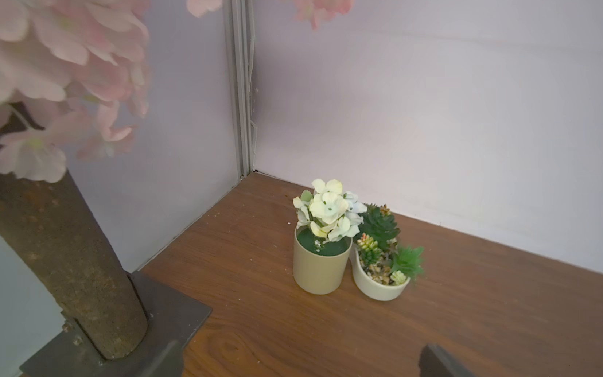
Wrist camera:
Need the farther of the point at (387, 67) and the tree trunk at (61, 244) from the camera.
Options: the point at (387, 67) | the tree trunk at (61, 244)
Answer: the point at (387, 67)
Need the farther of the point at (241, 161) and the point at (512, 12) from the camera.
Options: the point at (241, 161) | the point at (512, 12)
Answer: the point at (241, 161)
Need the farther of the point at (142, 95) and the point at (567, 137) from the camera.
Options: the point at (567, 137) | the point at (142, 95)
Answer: the point at (567, 137)
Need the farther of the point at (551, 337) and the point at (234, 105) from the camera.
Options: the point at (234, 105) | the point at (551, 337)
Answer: the point at (234, 105)
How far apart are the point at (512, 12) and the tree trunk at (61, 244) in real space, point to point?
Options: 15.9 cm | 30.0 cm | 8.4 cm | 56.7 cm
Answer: 56.7 cm
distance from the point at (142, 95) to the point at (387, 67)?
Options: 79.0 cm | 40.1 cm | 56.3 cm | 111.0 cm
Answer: 40.1 cm
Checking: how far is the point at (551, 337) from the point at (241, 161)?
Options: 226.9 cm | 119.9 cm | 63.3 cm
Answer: 63.3 cm
